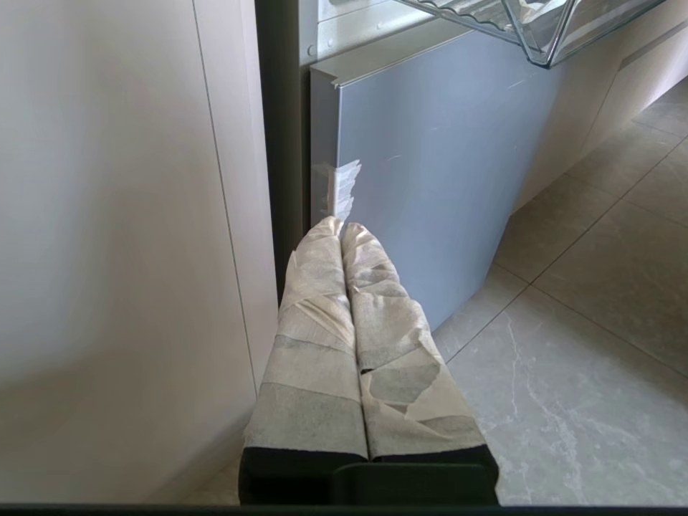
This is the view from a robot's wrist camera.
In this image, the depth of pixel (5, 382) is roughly 443 millimetres.
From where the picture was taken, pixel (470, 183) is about 859 millimetres away.
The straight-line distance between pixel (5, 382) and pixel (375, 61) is 507 millimetres.
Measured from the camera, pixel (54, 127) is 358 millimetres away.
